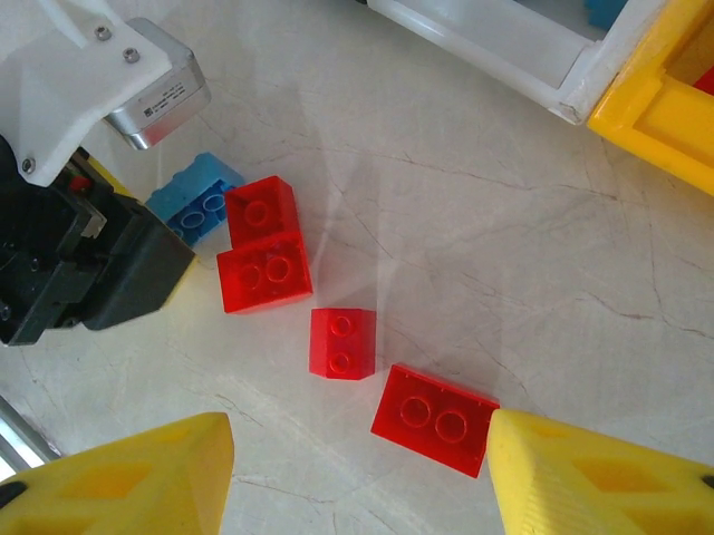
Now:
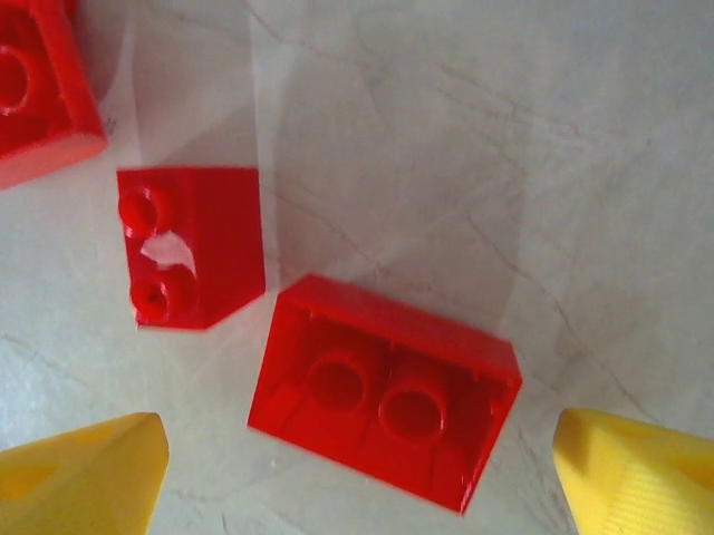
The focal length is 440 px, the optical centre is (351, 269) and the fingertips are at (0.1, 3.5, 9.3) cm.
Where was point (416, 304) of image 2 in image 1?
[452, 379]
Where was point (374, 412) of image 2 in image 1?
[433, 424]
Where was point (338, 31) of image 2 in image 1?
[418, 256]
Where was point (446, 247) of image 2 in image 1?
[466, 353]
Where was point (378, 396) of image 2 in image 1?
[435, 416]
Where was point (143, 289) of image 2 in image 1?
[336, 358]
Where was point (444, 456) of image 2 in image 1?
[466, 447]
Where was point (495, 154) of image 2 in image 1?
[487, 311]
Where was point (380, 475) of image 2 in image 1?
[436, 458]
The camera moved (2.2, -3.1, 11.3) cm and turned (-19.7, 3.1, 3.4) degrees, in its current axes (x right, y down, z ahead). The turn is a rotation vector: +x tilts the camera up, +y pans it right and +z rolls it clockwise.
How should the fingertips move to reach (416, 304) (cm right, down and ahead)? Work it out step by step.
Same point in image 1: (452, 379)
Lens distortion: small
With the camera's turn undone = (452, 379) rotated by (19.7, -3.1, -3.4) degrees = (427, 220)
Shift in y = 220 - 304 = -84 px
Pixels from centre = 220 - 269 = -49 px
Depth = (focal length * move down - pixels from centre * move ahead) / shift = (440 * (-3.1) - (-49) * 11.3) / (-84) = (-1364 - (-553.7)) / (-84) = -810.3 / (-84) = 9.6 cm
Right of the camera = (x - centre x) * depth / focal length = (416 - 351) * 9.6 / 440 = 1.4 cm
Down from the camera = (y - centre y) * depth / focal length = (304 - 269) * 9.6 / 440 = 0.8 cm
From the fingertips = (right, down, depth) - fingertips = (1.4, 0.8, 9.6) - (0.1, 3.5, 9.3) = (1.3, -2.7, 0.3) cm
Is that point where the fingertips would close? no
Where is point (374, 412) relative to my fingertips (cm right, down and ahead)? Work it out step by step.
Same point in image 1: (433, 424)
Lens distortion: small
With the camera's turn undone = (433, 424) rotated by (19.7, -3.1, -3.4) degrees = (409, 262)
Shift in y = 262 - 412 = -150 px
Pixels from centre = 262 - 269 = -7 px
Depth = (focal length * move down - pixels from centre * move ahead) / shift = (440 * (-3.1) - (-7) * 11.3) / (-150) = (-1364 - (-79.1)) / (-150) = -1284.9 / (-150) = 8.6 cm
Right of the camera = (x - centre x) * depth / focal length = (374 - 351) * 8.6 / 440 = 0.4 cm
Down from the camera = (y - centre y) * depth / focal length = (412 - 269) * 8.6 / 440 = 2.8 cm
From the fingertips = (right, down, depth) - fingertips = (0.4, 2.8, 8.6) - (0.1, 3.5, 9.3) = (0.3, -0.7, -0.7) cm
Is that point where the fingertips would close? yes
